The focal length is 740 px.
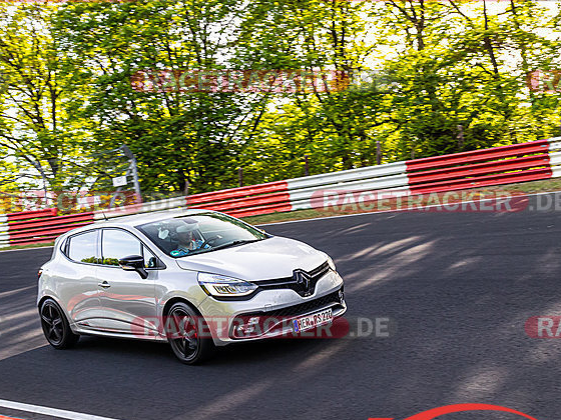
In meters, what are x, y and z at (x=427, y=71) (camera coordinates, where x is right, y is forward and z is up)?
(4.44, 22.55, 4.20)

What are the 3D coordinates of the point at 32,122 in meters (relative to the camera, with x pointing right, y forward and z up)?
(-11.45, 33.83, 4.05)

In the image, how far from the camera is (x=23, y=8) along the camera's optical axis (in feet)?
111

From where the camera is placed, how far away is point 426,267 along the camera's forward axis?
33.9ft

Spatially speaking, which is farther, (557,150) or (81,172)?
(81,172)

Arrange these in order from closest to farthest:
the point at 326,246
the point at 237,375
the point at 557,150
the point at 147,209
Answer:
the point at 237,375 < the point at 326,246 < the point at 557,150 < the point at 147,209

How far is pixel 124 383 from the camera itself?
738 cm

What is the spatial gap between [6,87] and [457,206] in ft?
83.4

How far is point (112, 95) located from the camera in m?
25.7

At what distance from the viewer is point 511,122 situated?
2172 cm

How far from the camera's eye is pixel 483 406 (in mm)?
5302

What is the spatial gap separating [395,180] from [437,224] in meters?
5.01

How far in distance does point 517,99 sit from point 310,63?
6.75 meters

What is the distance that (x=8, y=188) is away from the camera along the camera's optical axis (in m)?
27.9

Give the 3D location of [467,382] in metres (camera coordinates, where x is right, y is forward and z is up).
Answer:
(1.48, 5.86, -1.37)

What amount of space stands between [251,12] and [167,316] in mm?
19512

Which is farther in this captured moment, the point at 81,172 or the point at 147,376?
the point at 81,172

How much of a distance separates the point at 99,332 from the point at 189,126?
16989 millimetres

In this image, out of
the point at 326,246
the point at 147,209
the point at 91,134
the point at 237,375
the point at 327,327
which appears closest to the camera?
the point at 237,375

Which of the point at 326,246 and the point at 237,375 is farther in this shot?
the point at 326,246

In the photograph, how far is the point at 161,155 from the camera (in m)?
25.3

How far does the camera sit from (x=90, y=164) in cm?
2490

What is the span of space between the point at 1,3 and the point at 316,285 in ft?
103
